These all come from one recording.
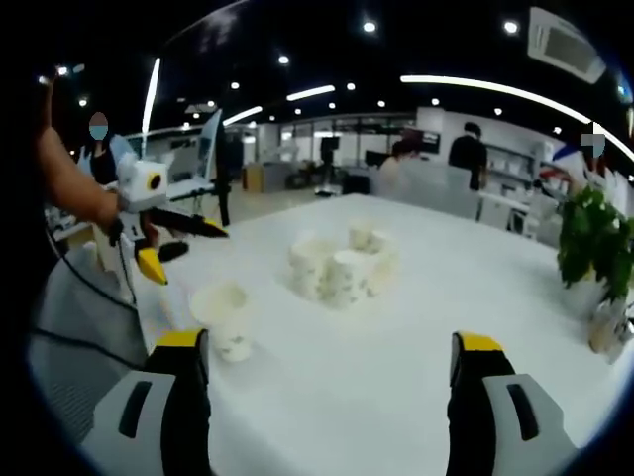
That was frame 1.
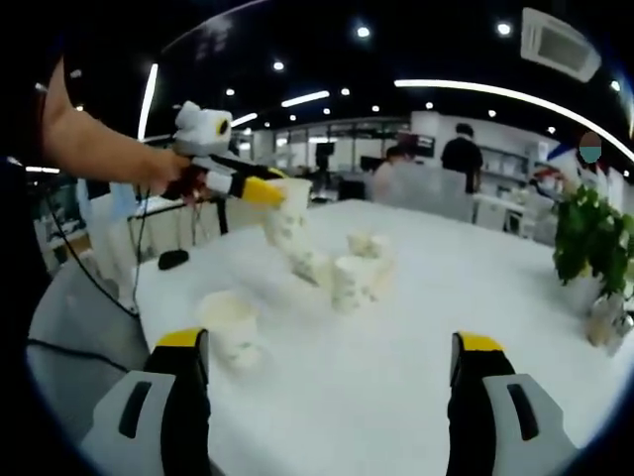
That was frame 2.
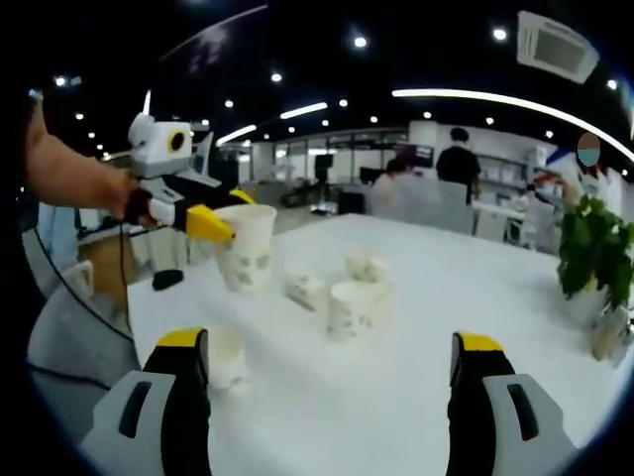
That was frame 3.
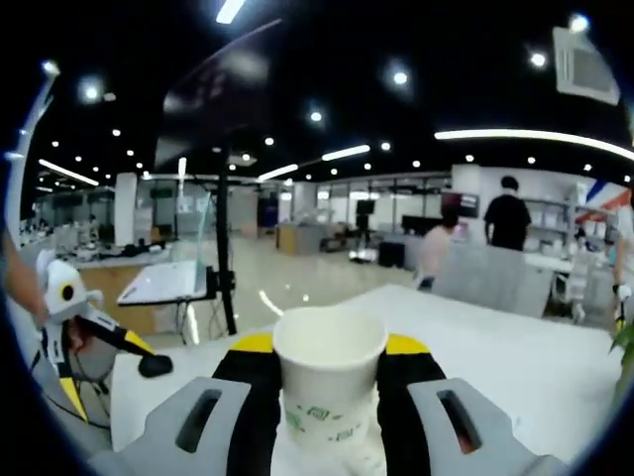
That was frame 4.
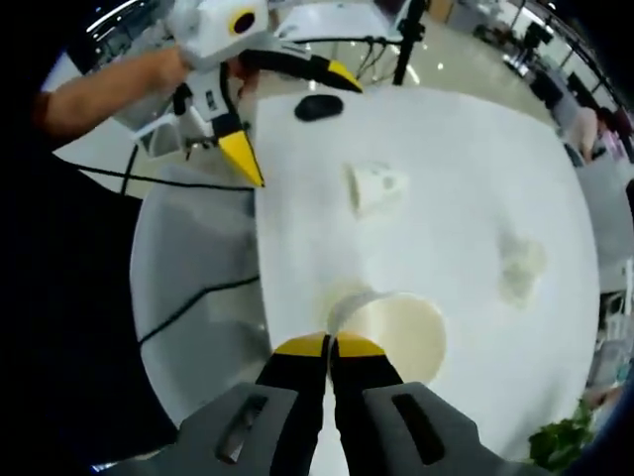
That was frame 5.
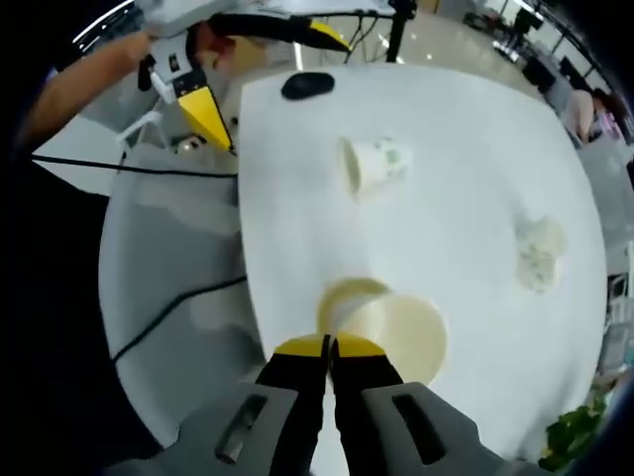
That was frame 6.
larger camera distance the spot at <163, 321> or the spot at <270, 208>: The spot at <270, 208>
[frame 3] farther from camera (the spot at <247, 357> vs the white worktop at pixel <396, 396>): The spot at <247, 357>
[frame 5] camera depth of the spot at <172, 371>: 17.7 cm
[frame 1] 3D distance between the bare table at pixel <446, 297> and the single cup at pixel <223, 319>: 37.4 cm
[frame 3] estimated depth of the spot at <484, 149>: 336.5 cm
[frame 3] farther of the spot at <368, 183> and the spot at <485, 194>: The spot at <368, 183>
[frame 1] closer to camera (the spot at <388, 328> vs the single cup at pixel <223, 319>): The single cup at pixel <223, 319>
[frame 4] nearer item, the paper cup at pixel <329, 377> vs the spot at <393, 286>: The paper cup at pixel <329, 377>
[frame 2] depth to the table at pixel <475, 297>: 35.2 cm
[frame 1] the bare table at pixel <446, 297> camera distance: 34.8 cm
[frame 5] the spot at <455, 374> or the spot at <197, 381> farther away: The spot at <455, 374>
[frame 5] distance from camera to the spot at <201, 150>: 116.9 cm
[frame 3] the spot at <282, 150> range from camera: 525.4 cm
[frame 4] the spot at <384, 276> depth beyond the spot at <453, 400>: 380.5 cm
